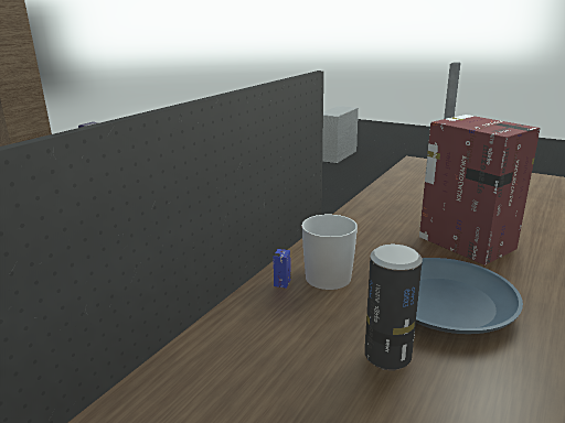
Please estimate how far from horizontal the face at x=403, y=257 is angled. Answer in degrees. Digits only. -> 0
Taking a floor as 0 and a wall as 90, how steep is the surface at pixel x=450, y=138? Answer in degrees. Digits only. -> 90
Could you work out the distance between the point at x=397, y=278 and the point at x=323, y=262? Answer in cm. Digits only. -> 20
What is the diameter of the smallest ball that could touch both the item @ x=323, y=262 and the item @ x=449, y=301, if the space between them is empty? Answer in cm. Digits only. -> 5
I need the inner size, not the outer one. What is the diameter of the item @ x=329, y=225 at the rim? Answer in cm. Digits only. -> 8
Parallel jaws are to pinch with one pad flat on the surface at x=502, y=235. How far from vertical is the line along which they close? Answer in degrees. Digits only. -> 90
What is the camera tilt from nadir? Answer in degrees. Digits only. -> 67
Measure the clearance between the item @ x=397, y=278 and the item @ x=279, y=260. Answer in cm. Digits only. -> 16
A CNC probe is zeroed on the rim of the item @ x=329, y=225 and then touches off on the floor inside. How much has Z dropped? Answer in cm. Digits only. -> 8
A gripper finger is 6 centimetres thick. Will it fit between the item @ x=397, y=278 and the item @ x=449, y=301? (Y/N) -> N
